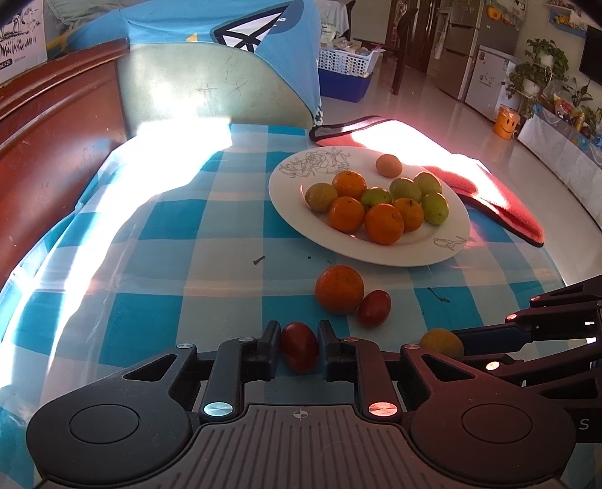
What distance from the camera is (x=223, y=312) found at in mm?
179

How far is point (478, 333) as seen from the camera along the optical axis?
0.145 m

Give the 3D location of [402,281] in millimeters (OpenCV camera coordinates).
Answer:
(76, 16, 205)

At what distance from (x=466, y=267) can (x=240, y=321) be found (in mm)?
196

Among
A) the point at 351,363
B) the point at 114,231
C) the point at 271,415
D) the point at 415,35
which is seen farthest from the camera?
the point at 415,35

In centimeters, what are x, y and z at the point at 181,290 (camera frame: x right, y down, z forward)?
(-8.6, 2.2, 18.6)

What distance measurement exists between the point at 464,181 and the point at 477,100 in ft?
9.183

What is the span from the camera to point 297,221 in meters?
0.224

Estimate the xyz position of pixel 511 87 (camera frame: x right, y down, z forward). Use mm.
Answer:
(1854, -1533, 1600)

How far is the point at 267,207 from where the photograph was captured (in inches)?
10.14

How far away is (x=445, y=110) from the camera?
1.901 meters

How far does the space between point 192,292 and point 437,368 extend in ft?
0.531

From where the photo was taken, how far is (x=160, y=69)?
311mm

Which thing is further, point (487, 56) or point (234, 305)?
point (487, 56)

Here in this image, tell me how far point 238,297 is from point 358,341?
0.105 metres

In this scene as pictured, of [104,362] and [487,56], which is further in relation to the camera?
[487,56]

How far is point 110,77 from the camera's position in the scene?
0.268 metres

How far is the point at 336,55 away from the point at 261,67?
4.726ft

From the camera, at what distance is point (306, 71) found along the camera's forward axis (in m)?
0.343

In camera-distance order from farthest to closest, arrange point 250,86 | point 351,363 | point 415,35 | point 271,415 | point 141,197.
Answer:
point 415,35, point 250,86, point 141,197, point 351,363, point 271,415

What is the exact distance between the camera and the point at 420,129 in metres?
1.432

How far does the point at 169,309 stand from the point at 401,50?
2.456 meters

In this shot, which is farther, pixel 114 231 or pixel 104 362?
pixel 114 231
